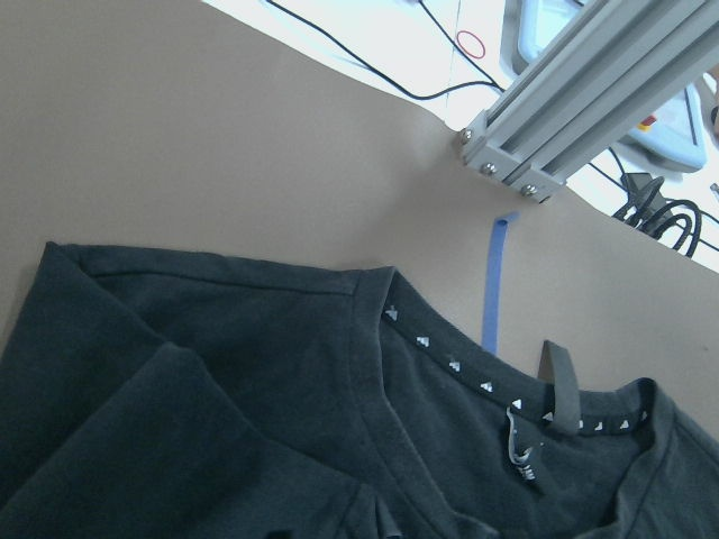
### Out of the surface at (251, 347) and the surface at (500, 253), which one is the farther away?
The surface at (500, 253) is deeper.

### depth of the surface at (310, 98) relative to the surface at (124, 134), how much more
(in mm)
Just about 62 millimetres.

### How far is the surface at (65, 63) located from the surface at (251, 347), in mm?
About 163 millimetres, straight-line.

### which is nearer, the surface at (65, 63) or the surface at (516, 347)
The surface at (65, 63) is in front.

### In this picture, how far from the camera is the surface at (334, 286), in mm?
248 millimetres or so.

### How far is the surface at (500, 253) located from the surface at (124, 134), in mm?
My estimate is 215 millimetres.

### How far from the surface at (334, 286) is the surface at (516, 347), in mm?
About 114 millimetres.

